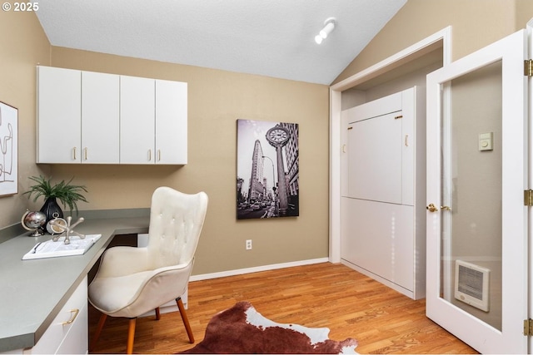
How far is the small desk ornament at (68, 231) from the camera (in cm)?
172.5
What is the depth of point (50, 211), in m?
2.047
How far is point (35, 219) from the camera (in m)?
1.867
